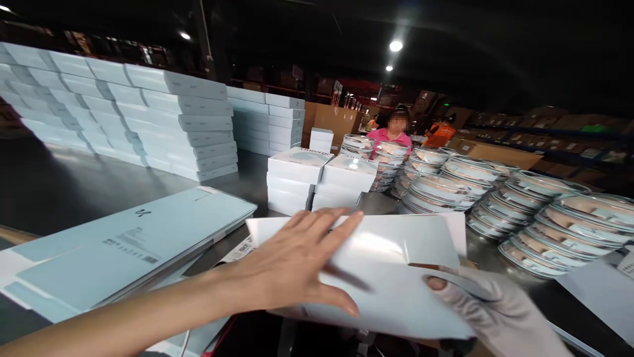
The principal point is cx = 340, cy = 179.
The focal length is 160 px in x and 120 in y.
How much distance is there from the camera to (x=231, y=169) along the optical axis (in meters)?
0.77

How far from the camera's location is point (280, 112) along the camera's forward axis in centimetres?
87.0

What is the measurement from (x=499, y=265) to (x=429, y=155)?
590 mm

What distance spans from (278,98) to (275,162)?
2.230 ft

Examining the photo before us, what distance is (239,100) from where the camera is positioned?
873 mm

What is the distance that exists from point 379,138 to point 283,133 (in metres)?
0.81

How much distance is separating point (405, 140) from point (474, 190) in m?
0.99

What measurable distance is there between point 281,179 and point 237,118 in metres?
0.87

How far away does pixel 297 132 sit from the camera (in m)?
1.01

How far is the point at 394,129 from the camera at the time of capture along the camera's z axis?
120.6 cm

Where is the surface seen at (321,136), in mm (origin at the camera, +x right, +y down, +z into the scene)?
(-116, -360, 982)

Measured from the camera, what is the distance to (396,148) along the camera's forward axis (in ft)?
2.27

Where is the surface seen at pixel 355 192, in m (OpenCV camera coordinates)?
(0.042, 0.047, 0.443)

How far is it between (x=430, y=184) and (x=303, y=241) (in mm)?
437

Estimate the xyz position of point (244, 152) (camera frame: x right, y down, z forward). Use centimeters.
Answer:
(-69.9, -26.1, 114.1)

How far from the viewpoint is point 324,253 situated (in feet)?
0.53

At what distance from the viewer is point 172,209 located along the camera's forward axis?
391 mm

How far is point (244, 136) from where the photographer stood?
1.06 meters
